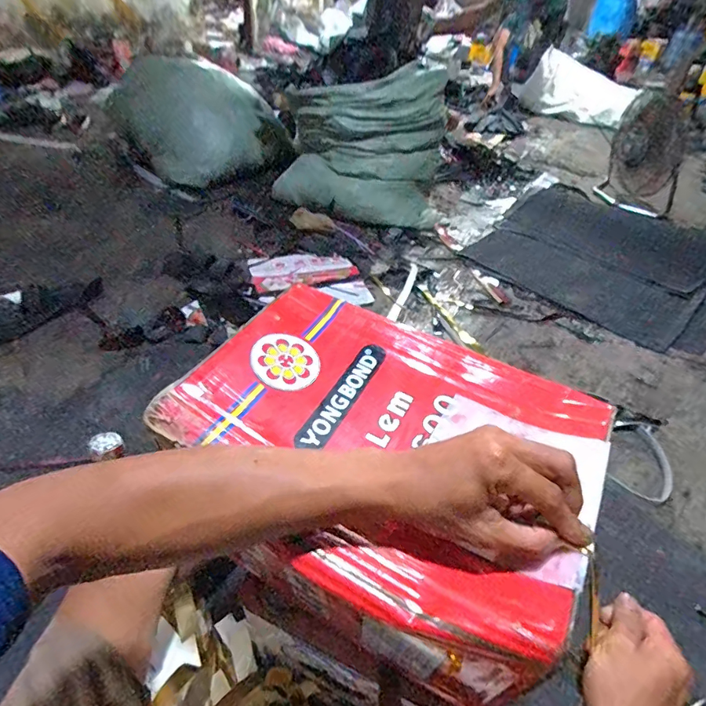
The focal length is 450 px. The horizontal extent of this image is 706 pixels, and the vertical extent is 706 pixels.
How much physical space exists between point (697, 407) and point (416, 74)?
1.291 metres

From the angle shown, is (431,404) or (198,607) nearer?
(431,404)

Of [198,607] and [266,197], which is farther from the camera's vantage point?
[266,197]

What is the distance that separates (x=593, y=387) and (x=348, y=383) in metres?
0.937

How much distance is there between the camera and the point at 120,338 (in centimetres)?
112.0

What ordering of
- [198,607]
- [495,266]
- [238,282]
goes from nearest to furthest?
[198,607], [238,282], [495,266]

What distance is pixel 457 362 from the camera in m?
0.465

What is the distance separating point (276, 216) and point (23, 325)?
2.874ft

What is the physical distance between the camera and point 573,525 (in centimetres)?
30.3

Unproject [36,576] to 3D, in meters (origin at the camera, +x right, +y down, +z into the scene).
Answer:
(-0.175, 0.124, 0.251)

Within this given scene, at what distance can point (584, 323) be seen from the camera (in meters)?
1.356

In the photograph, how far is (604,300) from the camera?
144.0 centimetres

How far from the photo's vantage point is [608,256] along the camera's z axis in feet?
5.378

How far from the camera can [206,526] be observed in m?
0.288

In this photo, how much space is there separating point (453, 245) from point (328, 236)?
0.452 meters

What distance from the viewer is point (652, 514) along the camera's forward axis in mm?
850

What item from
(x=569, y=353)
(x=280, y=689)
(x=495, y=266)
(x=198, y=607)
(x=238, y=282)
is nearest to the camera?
(x=280, y=689)

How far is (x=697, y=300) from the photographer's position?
1.420 meters

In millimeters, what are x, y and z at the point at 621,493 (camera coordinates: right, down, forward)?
(525, 275, 886)

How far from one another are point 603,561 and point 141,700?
0.695m

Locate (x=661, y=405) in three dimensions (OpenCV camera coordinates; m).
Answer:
(0.745, 0.126, 1.094)

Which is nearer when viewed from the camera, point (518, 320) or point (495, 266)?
point (518, 320)

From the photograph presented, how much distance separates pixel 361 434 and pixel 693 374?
1164 millimetres
